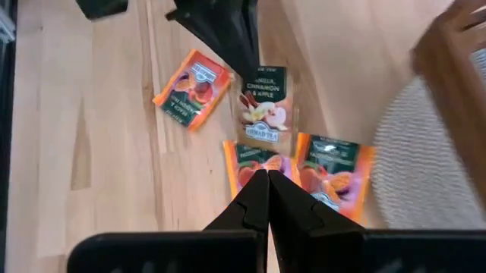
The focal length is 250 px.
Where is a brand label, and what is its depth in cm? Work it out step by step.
Pixel: (259, 131)
Edges: (245, 128), (278, 134)
Span in the image = √((278 - 245)² + (134 - 128)²) = 34 px
Actual span ≈ 3.3 cm
Depth = focal length · actual span / span in the image = 250 · 3.3 / 34 = 24.3 cm
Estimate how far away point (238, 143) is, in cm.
24.2
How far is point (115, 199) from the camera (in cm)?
27.3
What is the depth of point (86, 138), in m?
0.30
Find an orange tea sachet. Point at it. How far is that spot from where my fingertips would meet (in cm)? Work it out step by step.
Where the fingertips would meet: at (271, 178), depth ≈ 10.9 cm
Orange tea sachet: at (190, 97), depth ≈ 26.6 cm
Forward = object depth - fingertip depth = 26.6 - 10.9 = 15.7 cm
Right of the fingertips ≈ -7.2 cm
Down from the fingertips ≈ -6.1 cm
Distance = √(forward² + right² + down²) = √(15.7² + (-7.2)² + (-6.1)²) = 18.3 cm
